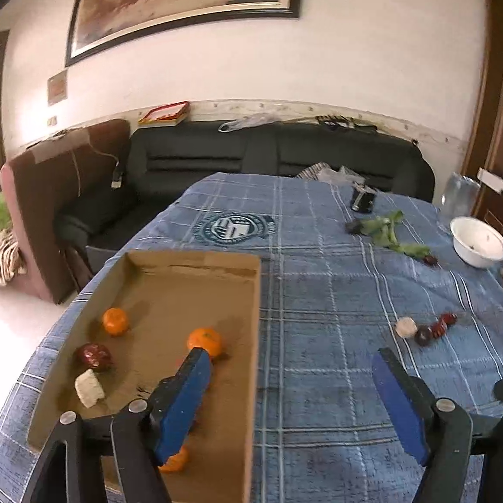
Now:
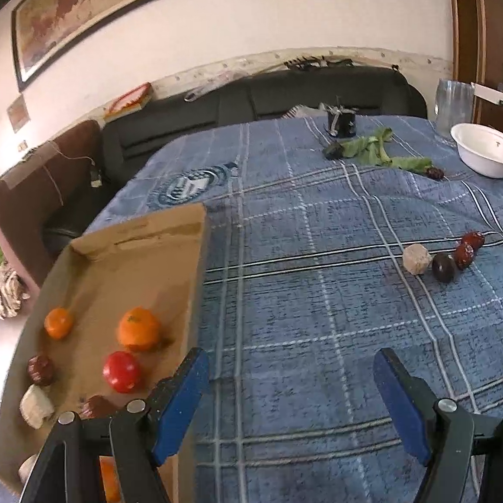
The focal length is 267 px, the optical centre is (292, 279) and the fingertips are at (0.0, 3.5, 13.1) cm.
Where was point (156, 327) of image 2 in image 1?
[221, 345]
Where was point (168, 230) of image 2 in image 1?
[222, 268]
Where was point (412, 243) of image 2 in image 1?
[404, 315]
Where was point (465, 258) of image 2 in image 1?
[439, 331]
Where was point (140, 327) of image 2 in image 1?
[211, 343]
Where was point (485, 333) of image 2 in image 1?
[445, 383]
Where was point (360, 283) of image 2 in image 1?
[365, 338]
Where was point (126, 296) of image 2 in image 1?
[183, 313]
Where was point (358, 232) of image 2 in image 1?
[367, 301]
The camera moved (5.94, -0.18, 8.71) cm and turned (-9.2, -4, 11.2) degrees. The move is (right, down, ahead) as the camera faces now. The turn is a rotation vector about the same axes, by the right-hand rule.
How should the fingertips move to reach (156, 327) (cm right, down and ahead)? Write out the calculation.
Same point in image 1: (221, 345)
Lens distortion: too large to triangulate
Depth: about 17.9 cm
Right of the camera: about -10.2 cm
Down from the camera: about 3.5 cm
From the fingertips = (right, down, depth) - fingertips = (-10.2, 3.5, 17.9) - (0.0, 3.5, 13.1) = (-10.2, 0.0, 4.8) cm
Between the fingers? no
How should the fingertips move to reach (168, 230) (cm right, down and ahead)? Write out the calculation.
Same point in image 1: (222, 268)
Lens distortion: too large to triangulate
Depth: about 26.4 cm
Right of the camera: about -13.5 cm
Down from the camera: about -5.4 cm
From the fingertips = (right, down, depth) - fingertips = (-13.5, -5.4, 26.4) - (0.0, 3.5, 13.1) = (-13.5, -8.9, 13.3) cm
Between the fingers? no
